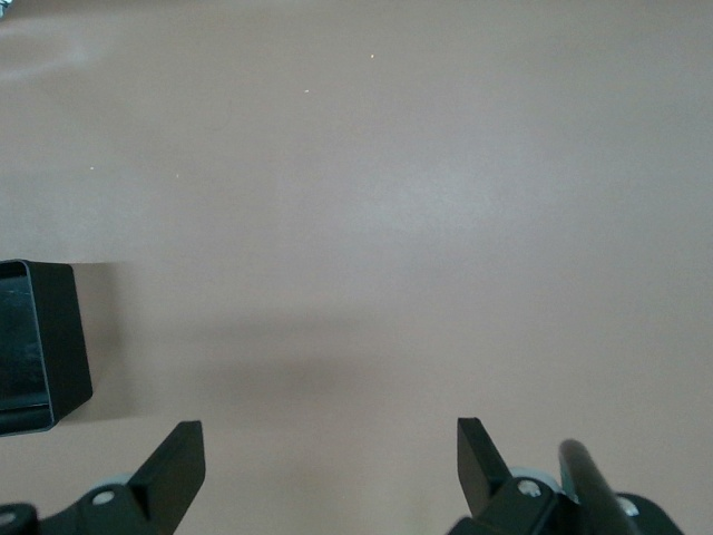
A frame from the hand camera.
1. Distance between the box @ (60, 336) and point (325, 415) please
Around 416mm.
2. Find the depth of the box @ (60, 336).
Estimated at 632mm.
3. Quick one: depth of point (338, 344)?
Estimated at 684mm.
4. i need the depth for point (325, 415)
692mm.
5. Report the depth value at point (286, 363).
I'd say 689mm.
